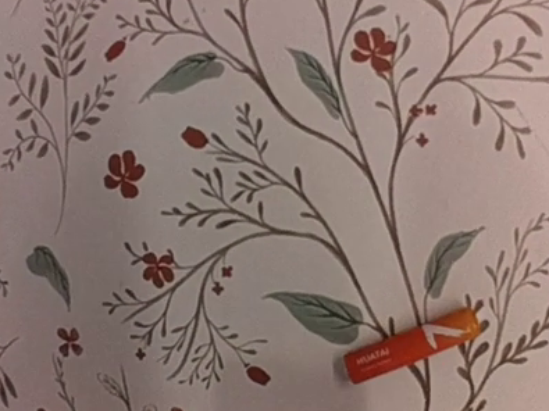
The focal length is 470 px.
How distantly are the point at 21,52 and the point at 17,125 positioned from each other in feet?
0.107

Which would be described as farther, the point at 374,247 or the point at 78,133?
the point at 78,133

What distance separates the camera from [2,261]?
6.84 inches

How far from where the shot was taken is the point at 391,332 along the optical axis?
0.473 feet

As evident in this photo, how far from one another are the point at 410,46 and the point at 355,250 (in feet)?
0.229

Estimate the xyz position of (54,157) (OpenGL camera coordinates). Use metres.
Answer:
(-0.085, 0.020, -0.170)

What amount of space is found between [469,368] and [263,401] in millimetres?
70

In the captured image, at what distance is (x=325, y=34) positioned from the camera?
152 mm

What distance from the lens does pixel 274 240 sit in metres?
0.152

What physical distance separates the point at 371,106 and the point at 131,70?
0.087 metres

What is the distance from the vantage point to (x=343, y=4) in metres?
0.151

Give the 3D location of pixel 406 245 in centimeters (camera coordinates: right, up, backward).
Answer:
(4.1, -1.2, -14.5)

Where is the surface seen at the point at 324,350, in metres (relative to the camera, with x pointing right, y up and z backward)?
(0.016, -0.047, -0.148)

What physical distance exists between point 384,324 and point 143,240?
8.6 cm

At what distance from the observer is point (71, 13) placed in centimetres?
17.2

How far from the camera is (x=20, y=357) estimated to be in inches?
6.73

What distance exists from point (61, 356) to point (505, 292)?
6.44 inches

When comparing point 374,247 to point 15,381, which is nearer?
point 374,247

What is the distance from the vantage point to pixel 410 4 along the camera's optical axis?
14.7cm

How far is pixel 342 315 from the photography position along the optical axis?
147 mm
